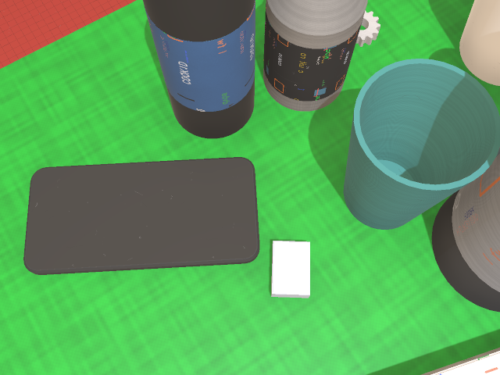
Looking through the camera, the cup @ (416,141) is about 35.2 centimeters away.
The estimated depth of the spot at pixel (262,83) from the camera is 41.0 centimeters.
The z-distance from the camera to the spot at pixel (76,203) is 36.9 centimeters.
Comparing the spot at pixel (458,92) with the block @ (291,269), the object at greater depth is the block @ (291,269).
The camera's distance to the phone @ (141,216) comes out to 36.5 centimeters.
